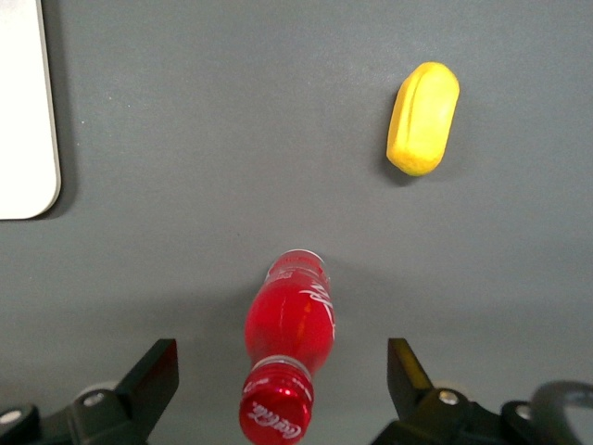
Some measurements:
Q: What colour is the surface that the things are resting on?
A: Grey
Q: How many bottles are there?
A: There is one bottle.
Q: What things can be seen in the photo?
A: A red bottle, a small yellow object, part of a white object with a rounded corner, and black gripper fingers on a grey surface.
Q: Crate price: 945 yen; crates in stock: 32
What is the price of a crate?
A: 945 yen
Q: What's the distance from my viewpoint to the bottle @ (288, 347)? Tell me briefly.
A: 15.8 cm from the camera.
